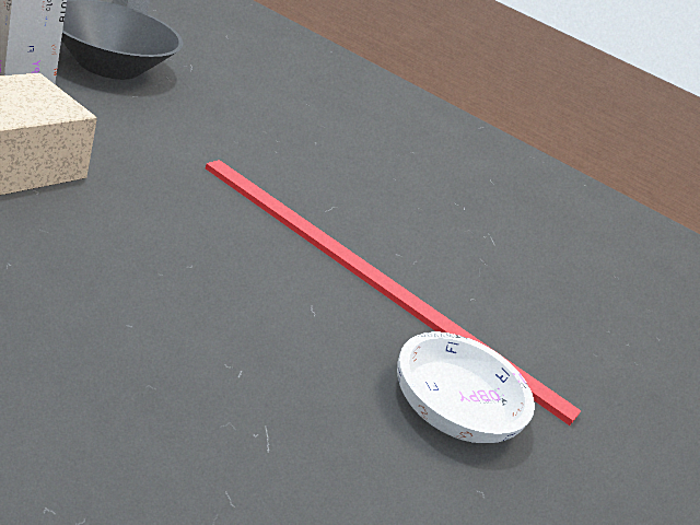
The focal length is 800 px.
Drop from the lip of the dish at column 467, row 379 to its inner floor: 1.2 cm
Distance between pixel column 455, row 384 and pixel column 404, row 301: 6.6 cm
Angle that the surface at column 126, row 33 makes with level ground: 49°
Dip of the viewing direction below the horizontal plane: 31°
